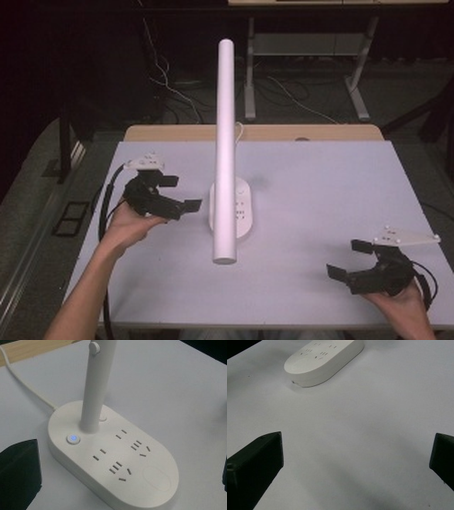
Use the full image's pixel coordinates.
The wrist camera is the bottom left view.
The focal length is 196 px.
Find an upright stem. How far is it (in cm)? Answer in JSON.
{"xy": [96, 384], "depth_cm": 18.7}
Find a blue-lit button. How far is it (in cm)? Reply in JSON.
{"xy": [72, 437], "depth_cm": 23.1}
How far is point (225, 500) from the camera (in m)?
0.260
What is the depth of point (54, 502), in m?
0.212
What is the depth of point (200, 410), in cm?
37.5
